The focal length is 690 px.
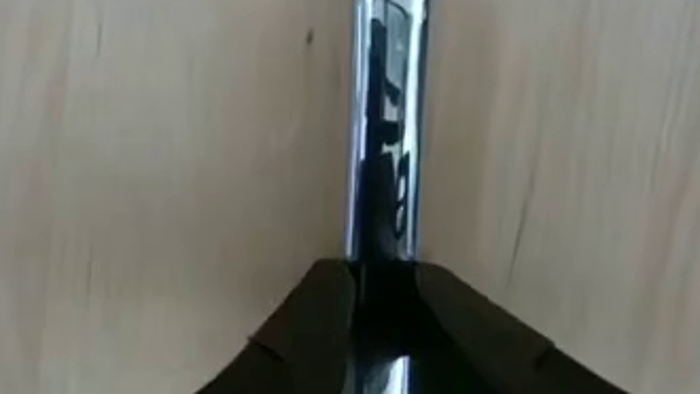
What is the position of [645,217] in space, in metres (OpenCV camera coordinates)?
(0.042, 0.003, 0.102)

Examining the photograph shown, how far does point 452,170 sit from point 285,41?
0.098 ft

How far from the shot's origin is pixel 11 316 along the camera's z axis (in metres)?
0.099

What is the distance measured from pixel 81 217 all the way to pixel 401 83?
0.050 meters

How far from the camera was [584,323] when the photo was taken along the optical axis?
0.104 metres

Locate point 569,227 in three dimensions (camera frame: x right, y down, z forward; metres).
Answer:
(0.031, 0.004, 0.101)

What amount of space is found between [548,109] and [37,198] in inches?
2.92

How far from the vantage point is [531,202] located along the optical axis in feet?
0.329

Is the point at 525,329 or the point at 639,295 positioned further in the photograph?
the point at 639,295

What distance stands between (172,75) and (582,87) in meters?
0.057

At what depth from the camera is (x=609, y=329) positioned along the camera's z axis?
10.4cm

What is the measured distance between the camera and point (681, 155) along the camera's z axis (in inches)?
3.96

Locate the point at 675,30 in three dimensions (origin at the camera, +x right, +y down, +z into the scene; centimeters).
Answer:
(4.5, -2.3, 9.8)

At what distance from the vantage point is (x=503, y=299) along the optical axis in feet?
0.336

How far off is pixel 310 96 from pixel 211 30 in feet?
0.055

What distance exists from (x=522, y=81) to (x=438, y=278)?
3.0 cm

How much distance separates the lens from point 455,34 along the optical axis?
95mm

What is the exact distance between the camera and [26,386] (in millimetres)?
101

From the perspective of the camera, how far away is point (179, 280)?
99 millimetres

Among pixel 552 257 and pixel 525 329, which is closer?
pixel 525 329
